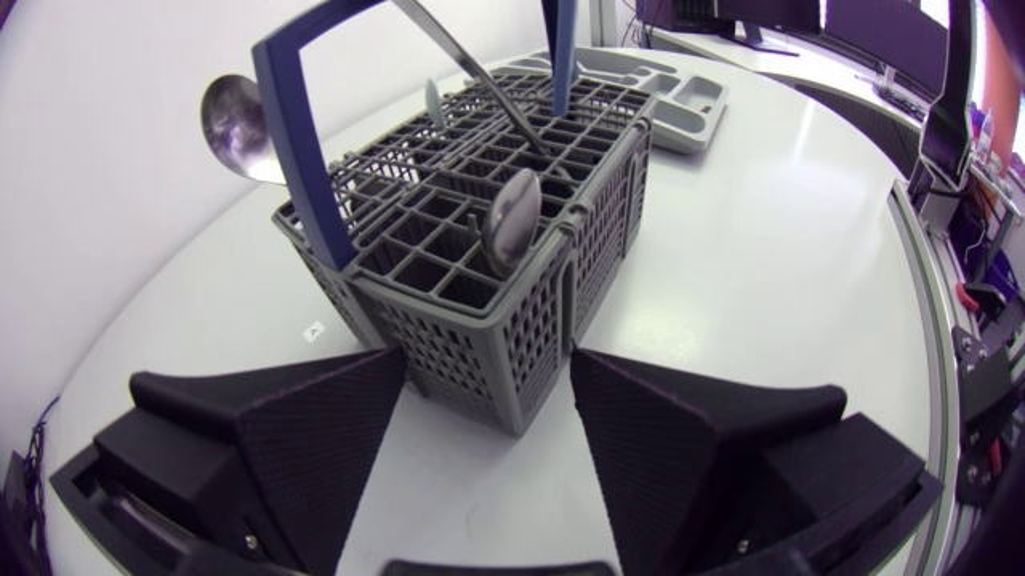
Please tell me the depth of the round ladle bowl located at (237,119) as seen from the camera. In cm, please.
That's 12.9 centimeters.

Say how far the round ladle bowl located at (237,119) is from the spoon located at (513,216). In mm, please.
138 millimeters

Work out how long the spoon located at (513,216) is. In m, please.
Around 0.033 meters, longest side.

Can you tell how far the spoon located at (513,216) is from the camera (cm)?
11.0 centimeters or so.

